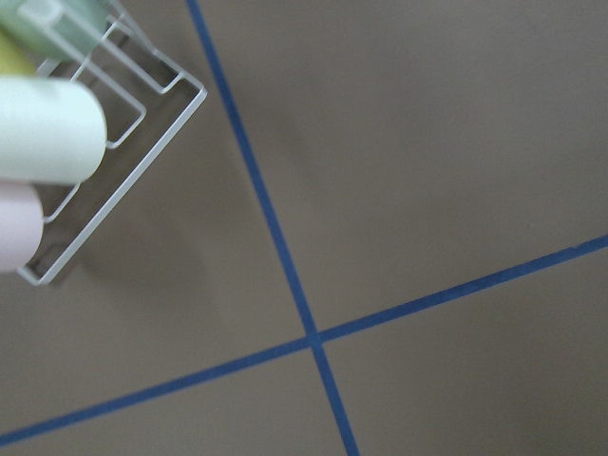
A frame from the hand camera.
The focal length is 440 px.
Distance of pixel (x=325, y=338) from camera < 89 centimetres? Return JSON.

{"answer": true}

Estimate how far pixel (x=362, y=333) lies from pixel (x=325, y=338) in the physical scene. [cm] Return JSON.

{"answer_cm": 3.1}

distance camera pixel (x=362, y=333)
[cm] Return JSON.

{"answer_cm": 37.0}

Distance of pixel (x=359, y=427) from the lens in cm? Return JSON.

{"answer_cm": 36.3}

In three-dimensional space, how far apart are pixel (x=470, y=310) and pixel (x=117, y=88) in cm? Return JSON.

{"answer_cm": 36.0}

What is the true 3D distance from pixel (x=359, y=427) to pixel (x=363, y=68) in cm? Return JSON.

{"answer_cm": 30.7}

Give me the depth of pixel (x=363, y=68). [cm] Return JSON.

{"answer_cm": 39.0}

What's the distance from my viewpoint to pixel (x=21, y=296) in cm? Return JSON.

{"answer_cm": 38.1}

